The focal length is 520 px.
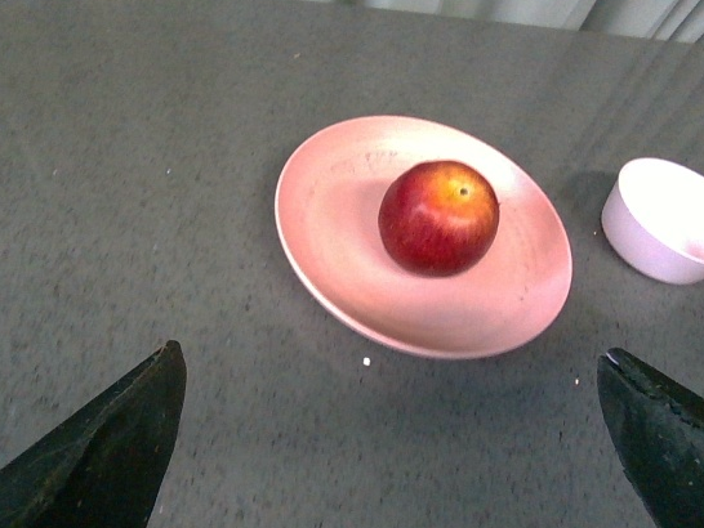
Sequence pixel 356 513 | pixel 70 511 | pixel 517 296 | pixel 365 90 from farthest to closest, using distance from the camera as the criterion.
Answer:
pixel 365 90
pixel 517 296
pixel 356 513
pixel 70 511

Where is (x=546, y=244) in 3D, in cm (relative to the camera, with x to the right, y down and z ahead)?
(14.8, -1.5, 39.6)

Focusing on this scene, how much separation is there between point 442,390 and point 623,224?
0.216m

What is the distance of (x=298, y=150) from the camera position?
38.8 cm

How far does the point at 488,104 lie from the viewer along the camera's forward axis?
1.745 ft

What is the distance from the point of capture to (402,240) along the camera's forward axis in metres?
0.339

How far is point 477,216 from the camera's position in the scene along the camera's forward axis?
32.6 cm

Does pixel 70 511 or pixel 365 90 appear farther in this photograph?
pixel 365 90

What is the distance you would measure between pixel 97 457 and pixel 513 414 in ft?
0.958

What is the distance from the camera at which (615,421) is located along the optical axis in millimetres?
96

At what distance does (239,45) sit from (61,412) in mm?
381

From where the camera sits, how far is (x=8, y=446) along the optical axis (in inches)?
9.76

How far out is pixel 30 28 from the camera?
0.449 meters

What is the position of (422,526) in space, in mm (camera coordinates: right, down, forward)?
(36, 136, 269)

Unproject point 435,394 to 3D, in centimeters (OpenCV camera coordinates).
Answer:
(5.1, 8.0, 31.7)

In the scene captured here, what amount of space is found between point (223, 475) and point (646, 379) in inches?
8.95

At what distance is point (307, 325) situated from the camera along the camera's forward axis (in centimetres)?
32.7

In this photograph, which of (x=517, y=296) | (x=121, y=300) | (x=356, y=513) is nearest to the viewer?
(x=356, y=513)

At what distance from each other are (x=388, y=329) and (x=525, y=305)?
10.4 cm

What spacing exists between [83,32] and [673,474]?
543mm

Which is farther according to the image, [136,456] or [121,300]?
[121,300]

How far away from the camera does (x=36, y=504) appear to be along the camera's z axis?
6.1 cm

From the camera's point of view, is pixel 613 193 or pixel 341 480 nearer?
pixel 341 480
